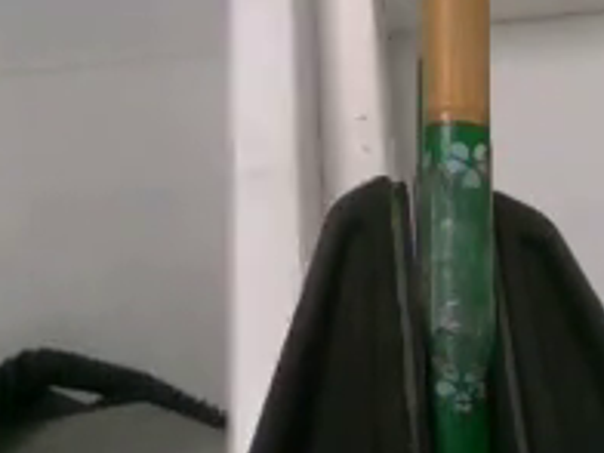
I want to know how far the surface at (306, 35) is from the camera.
28.0 cm
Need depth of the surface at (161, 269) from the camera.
86.6 cm
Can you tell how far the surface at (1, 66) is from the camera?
100.4 cm
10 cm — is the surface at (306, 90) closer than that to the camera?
no
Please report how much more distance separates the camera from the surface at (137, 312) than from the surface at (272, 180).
61.2 cm
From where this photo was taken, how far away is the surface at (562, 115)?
43.1 cm
